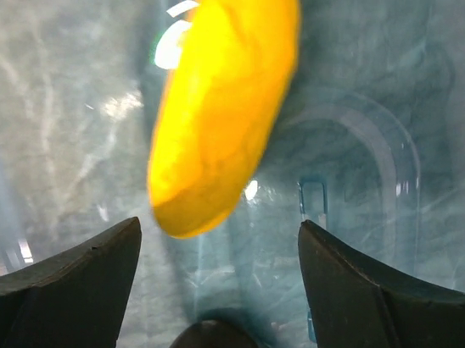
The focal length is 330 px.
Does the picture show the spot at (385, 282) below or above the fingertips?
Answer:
Below.
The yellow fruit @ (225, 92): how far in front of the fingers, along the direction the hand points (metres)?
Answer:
0.021 metres.
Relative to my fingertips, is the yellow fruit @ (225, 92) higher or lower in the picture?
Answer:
Higher.
